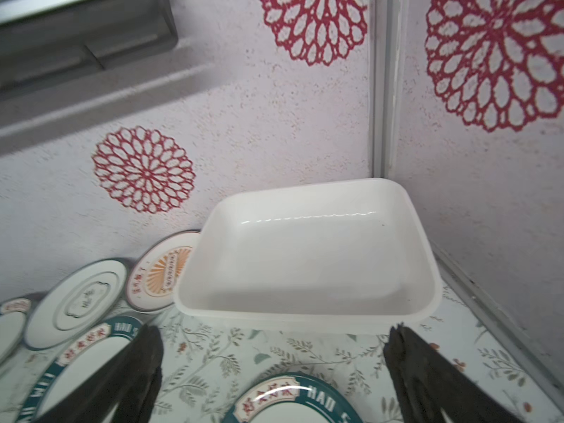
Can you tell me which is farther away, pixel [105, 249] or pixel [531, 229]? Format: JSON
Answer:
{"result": "pixel [105, 249]"}
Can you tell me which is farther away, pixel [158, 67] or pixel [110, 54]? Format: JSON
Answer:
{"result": "pixel [158, 67]"}
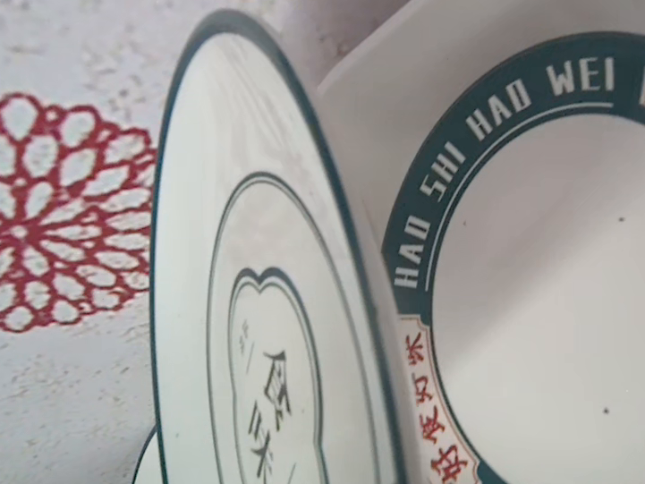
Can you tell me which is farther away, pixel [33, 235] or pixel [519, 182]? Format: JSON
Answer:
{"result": "pixel [33, 235]"}
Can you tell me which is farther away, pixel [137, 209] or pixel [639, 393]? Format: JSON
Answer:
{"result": "pixel [137, 209]"}
